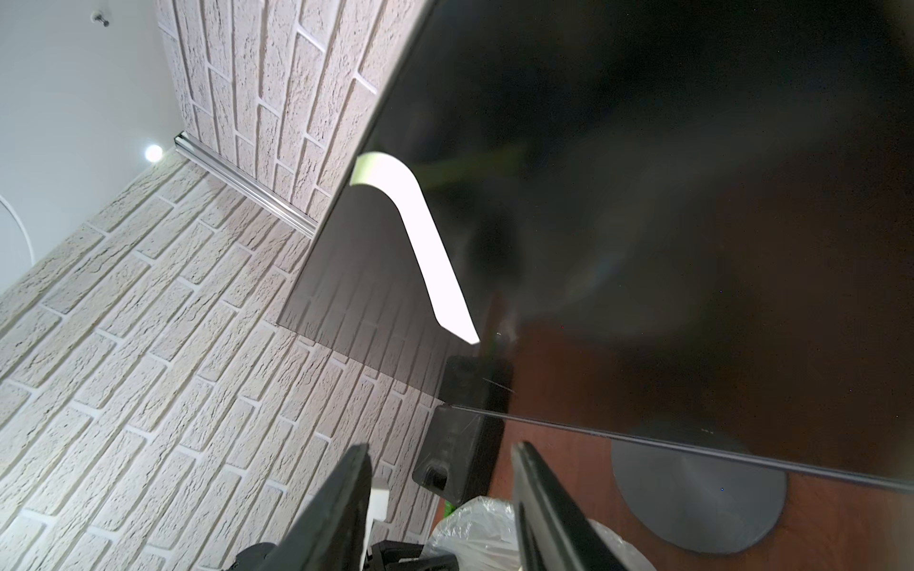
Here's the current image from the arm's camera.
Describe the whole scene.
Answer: A tilted view shows a large, dark, glossy screen above a reddish-brown surface, with whitish brick-patterned walls behind it. Two dark gripper fingers reach in from the bottom edge, near a clear plastic bag and a black box-shaped object. A bright light shines on the ceiling at the upper left.
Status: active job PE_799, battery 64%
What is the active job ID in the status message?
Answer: PE_799
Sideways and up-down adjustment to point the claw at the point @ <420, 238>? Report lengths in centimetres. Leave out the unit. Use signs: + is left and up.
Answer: [1.2, 3.9]
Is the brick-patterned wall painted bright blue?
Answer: No, it's whitish
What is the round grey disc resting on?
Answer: A reddish-brown wooden surface
